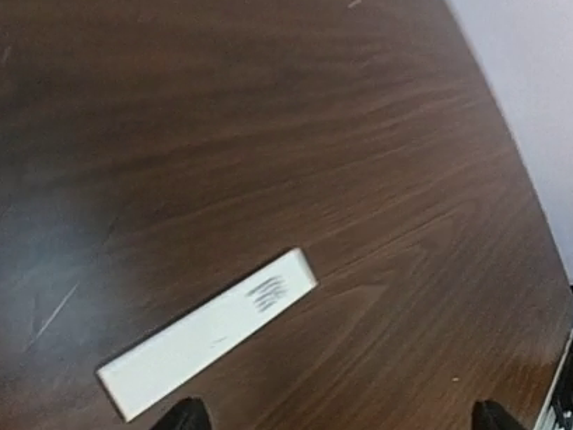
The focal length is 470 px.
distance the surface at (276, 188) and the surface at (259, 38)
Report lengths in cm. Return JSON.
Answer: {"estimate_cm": 12.7}
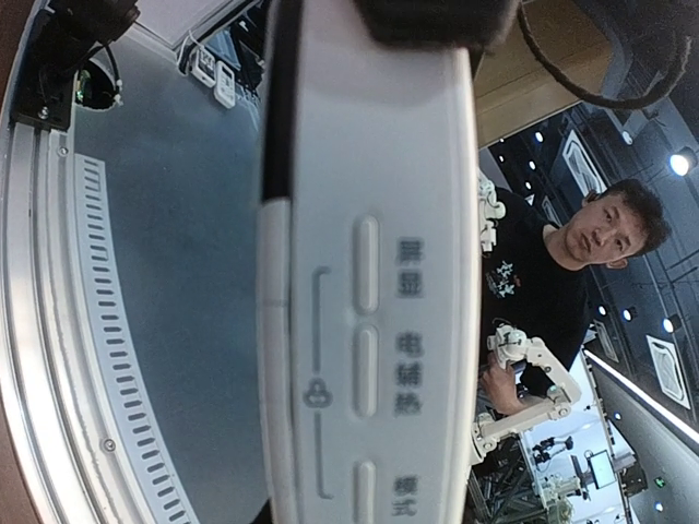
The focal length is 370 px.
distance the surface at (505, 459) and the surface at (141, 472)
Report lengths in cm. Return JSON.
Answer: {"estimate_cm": 354.6}
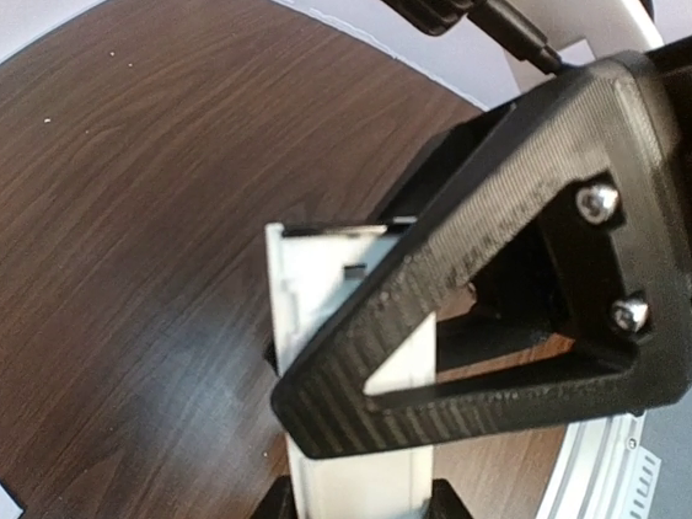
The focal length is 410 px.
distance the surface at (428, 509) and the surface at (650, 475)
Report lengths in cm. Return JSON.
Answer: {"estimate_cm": 35.3}
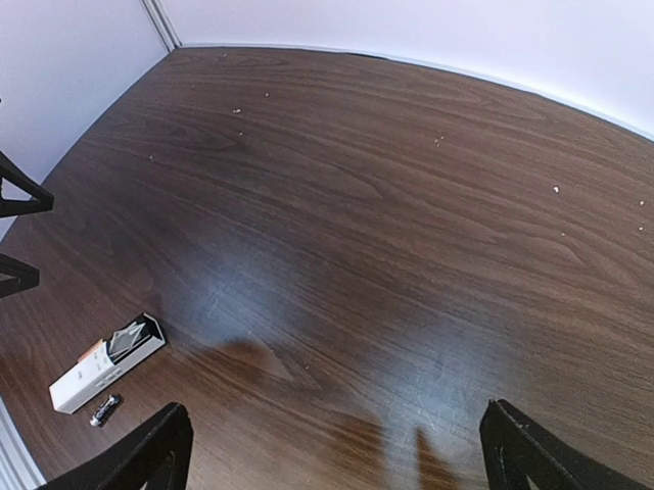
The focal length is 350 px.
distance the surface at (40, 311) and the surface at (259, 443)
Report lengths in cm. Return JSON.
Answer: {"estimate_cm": 35.1}
